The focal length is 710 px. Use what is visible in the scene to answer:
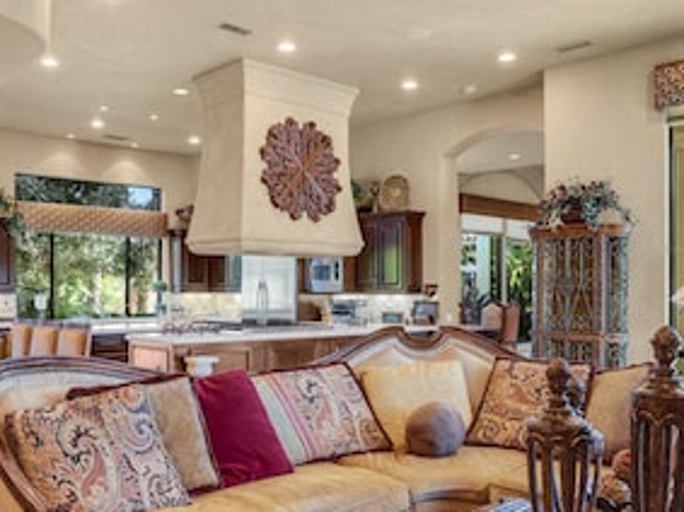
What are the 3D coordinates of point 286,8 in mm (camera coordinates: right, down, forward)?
(-402, -1760, 5195)

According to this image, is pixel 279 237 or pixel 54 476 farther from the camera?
pixel 279 237

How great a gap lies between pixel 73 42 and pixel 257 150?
1707mm

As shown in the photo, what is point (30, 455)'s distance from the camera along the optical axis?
94.8 inches

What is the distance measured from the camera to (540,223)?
6.28 metres

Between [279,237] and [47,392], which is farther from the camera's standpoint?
[279,237]

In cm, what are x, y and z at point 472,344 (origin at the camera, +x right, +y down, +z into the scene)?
(75, 51, 409)

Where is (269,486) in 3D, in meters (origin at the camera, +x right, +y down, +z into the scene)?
(-0.29, 0.93, 2.81)

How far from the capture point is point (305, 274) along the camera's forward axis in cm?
851

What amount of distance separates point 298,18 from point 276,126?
1.24 m

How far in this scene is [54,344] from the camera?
5.61m

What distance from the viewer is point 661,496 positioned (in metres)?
1.62

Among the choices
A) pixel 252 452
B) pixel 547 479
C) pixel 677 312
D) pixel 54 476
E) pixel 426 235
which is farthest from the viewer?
pixel 426 235

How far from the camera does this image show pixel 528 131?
7.90 m

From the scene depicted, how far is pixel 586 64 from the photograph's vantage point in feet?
21.0

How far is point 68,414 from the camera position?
99.4 inches

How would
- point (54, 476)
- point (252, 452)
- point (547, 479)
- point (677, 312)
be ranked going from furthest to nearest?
1. point (677, 312)
2. point (252, 452)
3. point (54, 476)
4. point (547, 479)

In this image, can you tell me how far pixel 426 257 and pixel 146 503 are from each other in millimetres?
6031

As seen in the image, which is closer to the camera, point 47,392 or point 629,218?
point 47,392

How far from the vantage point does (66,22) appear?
544 centimetres

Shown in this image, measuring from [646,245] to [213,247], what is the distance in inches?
146

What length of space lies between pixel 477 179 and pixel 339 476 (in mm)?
8804

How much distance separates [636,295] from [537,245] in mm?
915
